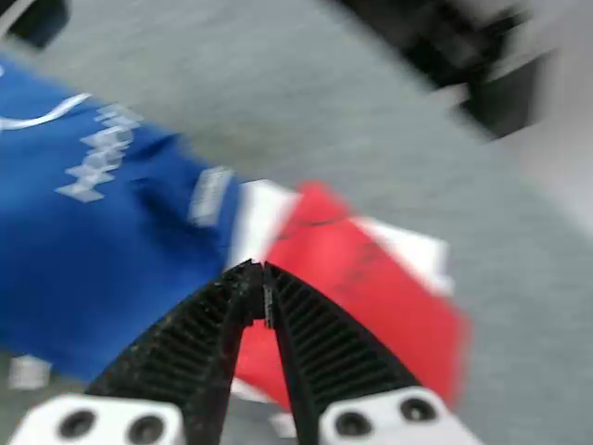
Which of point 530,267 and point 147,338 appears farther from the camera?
point 530,267

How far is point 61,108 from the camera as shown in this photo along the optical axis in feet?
0.863

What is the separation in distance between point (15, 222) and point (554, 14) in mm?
1338

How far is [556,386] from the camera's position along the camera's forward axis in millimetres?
370

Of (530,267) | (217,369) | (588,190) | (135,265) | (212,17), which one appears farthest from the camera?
(588,190)

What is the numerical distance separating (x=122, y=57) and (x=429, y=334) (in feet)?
0.939

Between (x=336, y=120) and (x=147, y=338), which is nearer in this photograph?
(x=147, y=338)

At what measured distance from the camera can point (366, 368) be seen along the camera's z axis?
0.299 ft

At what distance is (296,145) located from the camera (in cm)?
33.2

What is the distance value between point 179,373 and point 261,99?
0.896 ft

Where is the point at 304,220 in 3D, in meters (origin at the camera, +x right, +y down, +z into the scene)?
(0.009, 0.002, 0.281)

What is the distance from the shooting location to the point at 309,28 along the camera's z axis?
36.4 centimetres

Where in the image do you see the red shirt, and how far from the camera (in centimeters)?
(371, 277), 28.4 centimeters

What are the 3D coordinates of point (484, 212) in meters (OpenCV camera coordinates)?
(0.175, -0.004, 0.383)

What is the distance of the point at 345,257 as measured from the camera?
28.3 cm

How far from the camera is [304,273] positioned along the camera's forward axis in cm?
26.9

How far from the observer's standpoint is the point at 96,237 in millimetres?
246

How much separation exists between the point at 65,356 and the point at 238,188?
0.144 metres
